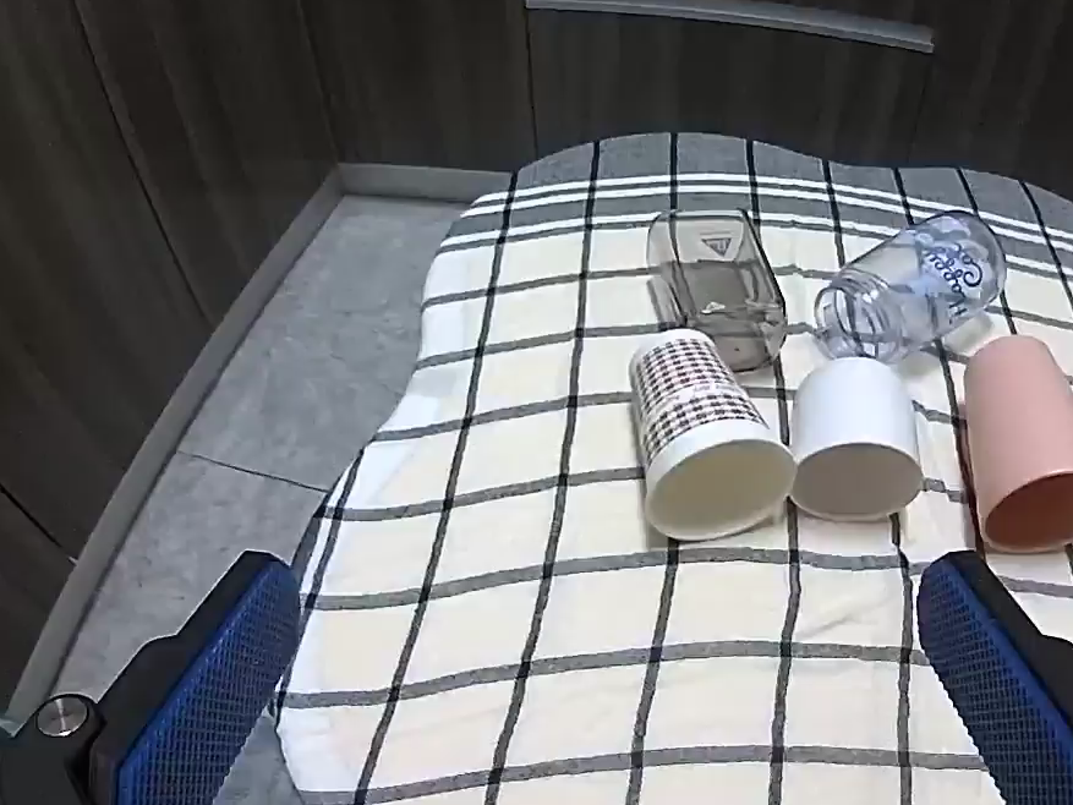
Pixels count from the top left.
Picture-wise, is the patterned paper cup near (715,466) up or down from the checked cloth near (619,765)?
Options: up | down
Answer: up
Taking the checked cloth near (619,765) as the starting point, is the white cup near (858,455) up or down in the frame?
Options: down | up
Answer: up
I need to know whether the patterned paper cup near (715,466) is too wide for fingers that open to 20 centimetres. Is it?
Options: No | Yes
Answer: No
one word, left or right: which side of the white cup near (858,455) is the checked cloth near (619,765) on in the picture?
Options: left | right
Answer: left
